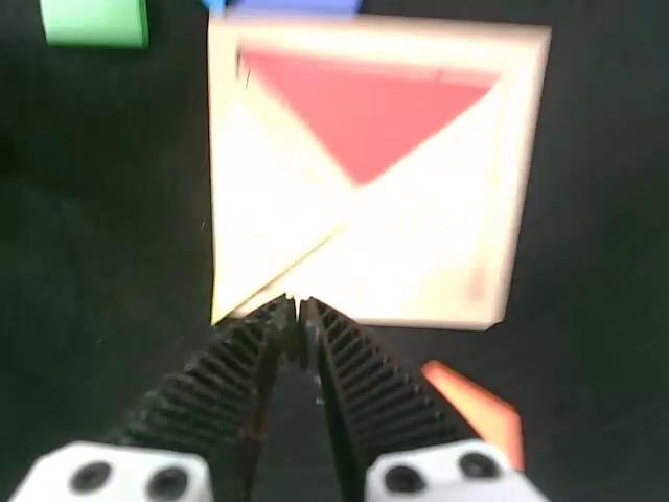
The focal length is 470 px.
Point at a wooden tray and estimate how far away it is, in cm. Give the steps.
Position in the image: (513, 157)
Opposite edges: (211, 165), (526, 176)
Size in the image = √((526 − 211)² + (176 − 165)²) = 315 px
Actual size ≈ 12.8 cm
Distance from the camera = focal length × actual size / size in the image = 470 × 12.8 / 315 = 19.1 cm
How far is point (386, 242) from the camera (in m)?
0.204
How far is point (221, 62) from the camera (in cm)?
17.7
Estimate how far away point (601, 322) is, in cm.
22.1
